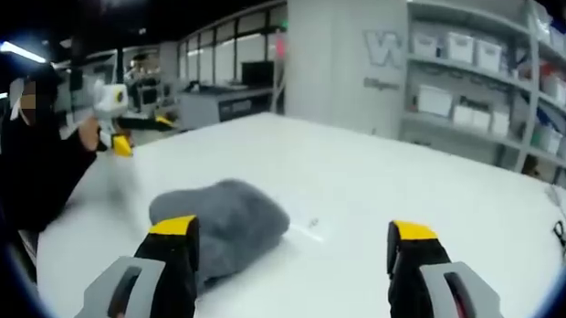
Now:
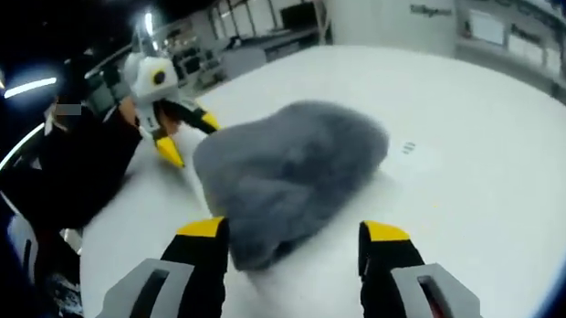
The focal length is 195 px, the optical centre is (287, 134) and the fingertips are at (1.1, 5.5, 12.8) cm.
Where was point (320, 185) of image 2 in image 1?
[238, 244]
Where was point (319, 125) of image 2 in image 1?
[242, 202]
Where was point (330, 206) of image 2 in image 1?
[243, 258]
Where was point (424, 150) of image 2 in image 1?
[325, 225]
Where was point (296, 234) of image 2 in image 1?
[218, 273]
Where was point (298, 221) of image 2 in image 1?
[219, 264]
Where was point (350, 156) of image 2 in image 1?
[260, 228]
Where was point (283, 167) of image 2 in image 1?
[213, 228]
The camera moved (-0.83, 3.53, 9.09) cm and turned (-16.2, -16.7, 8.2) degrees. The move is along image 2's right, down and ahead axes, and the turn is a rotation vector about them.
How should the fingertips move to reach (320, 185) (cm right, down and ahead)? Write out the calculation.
In image 1: (238, 244)
Lens distortion: too large to triangulate
Estimated depth ≈ 16.0 cm
Right of the camera ≈ 2.9 cm
Down from the camera ≈ 4.4 cm
Offset = (right, down, depth) - fingertips = (2.9, 4.4, 16.0) - (1.1, 5.5, 12.8) = (1.8, -1.1, 3.2) cm
Between the fingers? no
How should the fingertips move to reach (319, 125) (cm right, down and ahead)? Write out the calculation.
In image 1: (242, 202)
Lens distortion: too large to triangulate
Estimated depth ≈ 19.4 cm
Right of the camera ≈ 3.3 cm
Down from the camera ≈ -0.8 cm
Offset = (right, down, depth) - fingertips = (3.3, -0.8, 19.4) - (1.1, 5.5, 12.8) = (2.2, -6.3, 6.6) cm
Between the fingers? no
